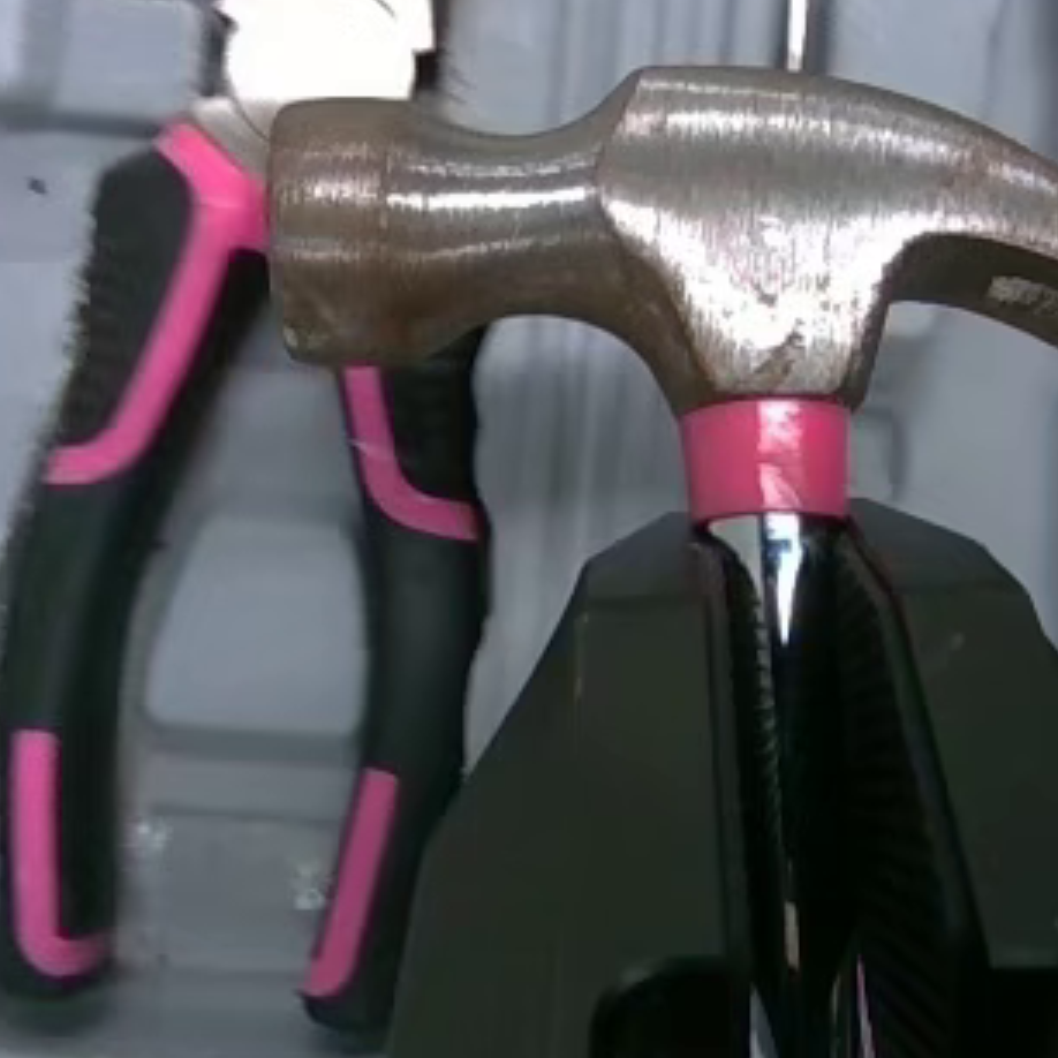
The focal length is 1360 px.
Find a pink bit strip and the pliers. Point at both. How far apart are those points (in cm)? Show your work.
Pink bit strip: at (229, 223), depth ≈ 15.7 cm
Pliers: at (330, 12), depth ≈ 16.1 cm
Difference across the image ≈ 2.8 cm
Depth difference = 16.1 - 15.7 = 0.4 cm
Total distance = √(difference across the image² + depth difference²) = √(2.8² + 0.4²) = 2.8 cm
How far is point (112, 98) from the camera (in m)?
0.164
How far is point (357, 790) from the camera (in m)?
0.158
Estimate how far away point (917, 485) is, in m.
0.165
